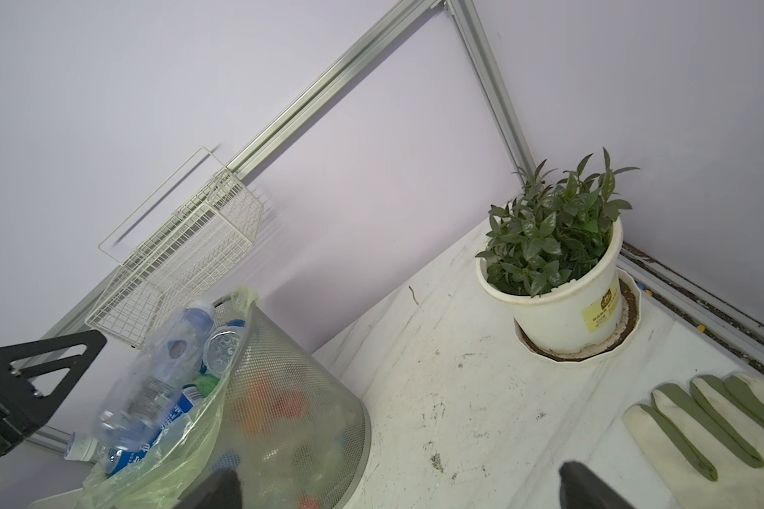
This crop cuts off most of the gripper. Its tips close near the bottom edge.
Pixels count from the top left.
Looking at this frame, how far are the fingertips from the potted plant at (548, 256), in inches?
~12.7 inches

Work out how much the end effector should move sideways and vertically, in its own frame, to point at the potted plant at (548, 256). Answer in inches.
right 6.6 inches; down 1.8 inches

